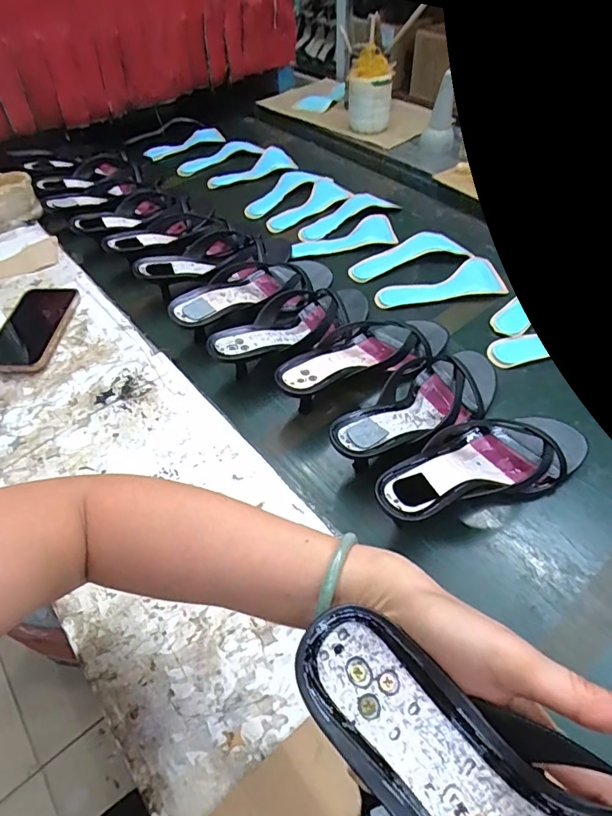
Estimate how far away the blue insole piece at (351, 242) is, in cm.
85.7
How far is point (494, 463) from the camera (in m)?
0.458
